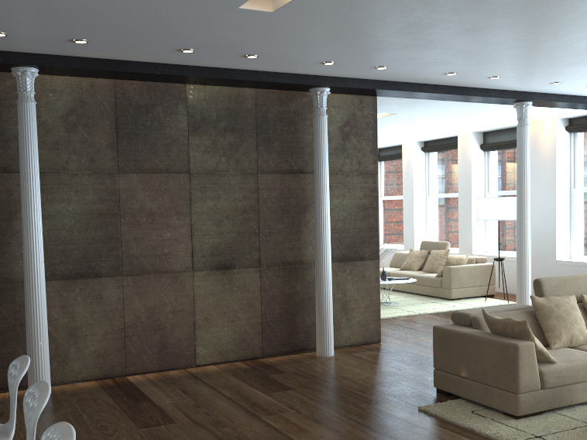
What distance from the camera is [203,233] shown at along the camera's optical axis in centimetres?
711

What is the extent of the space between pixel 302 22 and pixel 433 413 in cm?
313

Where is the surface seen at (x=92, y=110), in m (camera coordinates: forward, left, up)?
(6.61, 1.91, 1.04)

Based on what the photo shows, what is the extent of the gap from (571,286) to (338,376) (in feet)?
7.57

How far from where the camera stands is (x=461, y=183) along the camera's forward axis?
13.3 meters

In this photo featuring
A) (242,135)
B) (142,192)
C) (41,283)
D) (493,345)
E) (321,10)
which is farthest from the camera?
(242,135)

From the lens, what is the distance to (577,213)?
1127cm

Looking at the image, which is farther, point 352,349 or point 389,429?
point 352,349

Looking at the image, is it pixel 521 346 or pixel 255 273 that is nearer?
pixel 521 346

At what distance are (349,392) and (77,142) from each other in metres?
3.43

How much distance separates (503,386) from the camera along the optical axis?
5.10 m

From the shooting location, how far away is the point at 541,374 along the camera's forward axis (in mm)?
5085

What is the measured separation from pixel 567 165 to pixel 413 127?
2646 mm

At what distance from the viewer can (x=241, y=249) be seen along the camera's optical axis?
7.29 m

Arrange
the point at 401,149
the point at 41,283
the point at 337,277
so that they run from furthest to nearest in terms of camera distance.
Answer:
the point at 401,149 > the point at 337,277 > the point at 41,283

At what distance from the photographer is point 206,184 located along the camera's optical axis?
23.4 ft

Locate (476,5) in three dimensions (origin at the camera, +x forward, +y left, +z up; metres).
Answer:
(4.81, -1.27, 1.49)

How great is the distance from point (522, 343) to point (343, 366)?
7.64 ft

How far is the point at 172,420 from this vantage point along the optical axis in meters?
5.29

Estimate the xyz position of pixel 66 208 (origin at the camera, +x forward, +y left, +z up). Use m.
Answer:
(6.51, 2.13, 0.10)

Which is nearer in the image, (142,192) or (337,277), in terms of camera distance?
(142,192)

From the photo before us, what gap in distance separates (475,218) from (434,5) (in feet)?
28.9

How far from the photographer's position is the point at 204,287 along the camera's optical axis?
23.3ft
